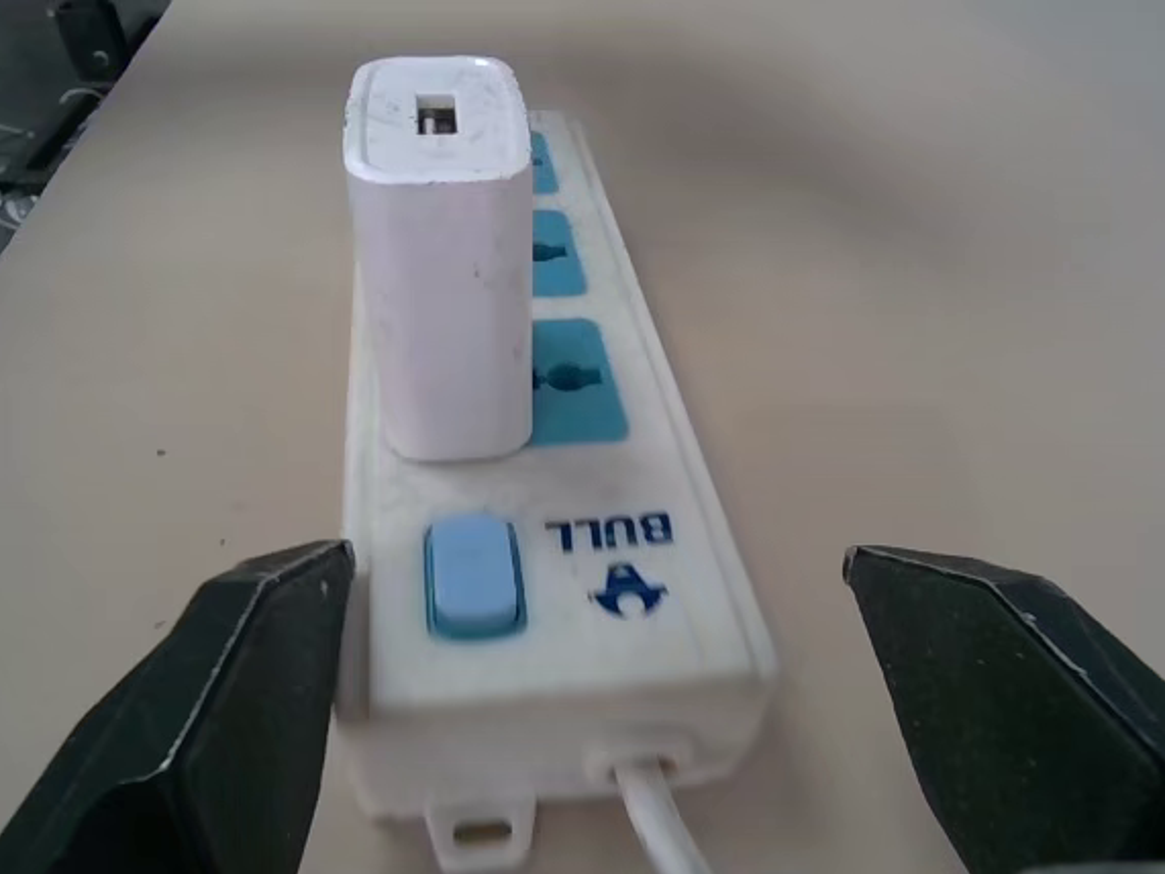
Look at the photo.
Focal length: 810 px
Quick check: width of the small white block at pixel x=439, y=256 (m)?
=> approximately 0.022 meters
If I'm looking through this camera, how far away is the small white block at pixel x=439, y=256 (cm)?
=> approximately 10.0 centimeters
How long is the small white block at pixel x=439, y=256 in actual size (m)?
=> approximately 0.059 meters
